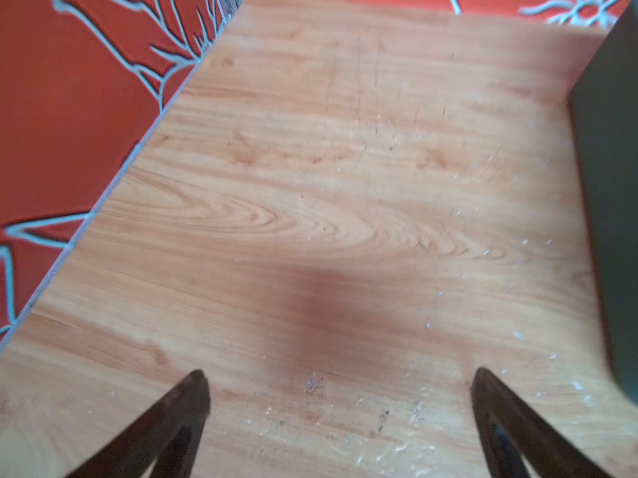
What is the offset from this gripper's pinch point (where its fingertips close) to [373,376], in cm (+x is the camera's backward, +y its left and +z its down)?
(-8.1, -3.0, 3.6)

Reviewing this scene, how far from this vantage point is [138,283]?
0.22m

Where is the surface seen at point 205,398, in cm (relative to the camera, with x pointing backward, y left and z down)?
(-10.0, 4.0, 5.3)

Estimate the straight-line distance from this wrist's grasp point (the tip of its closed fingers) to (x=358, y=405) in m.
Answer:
0.09

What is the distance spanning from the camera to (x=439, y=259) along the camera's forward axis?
20.4 centimetres

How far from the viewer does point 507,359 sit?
171 mm

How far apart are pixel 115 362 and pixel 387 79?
1.135ft

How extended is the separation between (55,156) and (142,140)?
0.316ft

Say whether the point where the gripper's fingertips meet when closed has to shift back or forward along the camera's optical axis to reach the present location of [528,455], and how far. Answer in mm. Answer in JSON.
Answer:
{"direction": "back", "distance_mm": 30}

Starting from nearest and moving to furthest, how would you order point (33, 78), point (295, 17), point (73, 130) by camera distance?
point (33, 78), point (73, 130), point (295, 17)

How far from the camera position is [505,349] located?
0.17m

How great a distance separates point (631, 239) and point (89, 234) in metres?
0.41

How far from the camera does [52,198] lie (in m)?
0.28

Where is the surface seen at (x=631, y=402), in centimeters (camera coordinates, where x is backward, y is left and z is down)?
(-15.4, -19.2, 9.4)

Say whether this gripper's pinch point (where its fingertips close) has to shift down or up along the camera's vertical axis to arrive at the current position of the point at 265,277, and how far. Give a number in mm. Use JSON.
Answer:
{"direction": "up", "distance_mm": 21}

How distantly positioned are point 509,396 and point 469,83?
0.31 metres

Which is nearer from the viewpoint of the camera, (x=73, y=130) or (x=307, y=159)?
(x=307, y=159)

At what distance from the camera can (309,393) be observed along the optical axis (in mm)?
177

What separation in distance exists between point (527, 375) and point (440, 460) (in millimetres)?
76

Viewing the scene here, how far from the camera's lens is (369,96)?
0.29 meters

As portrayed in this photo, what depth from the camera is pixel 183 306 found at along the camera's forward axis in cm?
21.0

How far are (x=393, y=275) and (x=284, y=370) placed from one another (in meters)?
0.10

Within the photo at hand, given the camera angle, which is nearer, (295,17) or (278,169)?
(278,169)

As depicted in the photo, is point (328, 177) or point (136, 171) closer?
point (328, 177)

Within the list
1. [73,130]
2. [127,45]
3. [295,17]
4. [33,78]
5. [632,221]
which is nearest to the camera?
[632,221]

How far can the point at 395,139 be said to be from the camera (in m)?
0.26

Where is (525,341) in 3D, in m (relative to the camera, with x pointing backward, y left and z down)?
(-0.174, -0.140, 0.065)
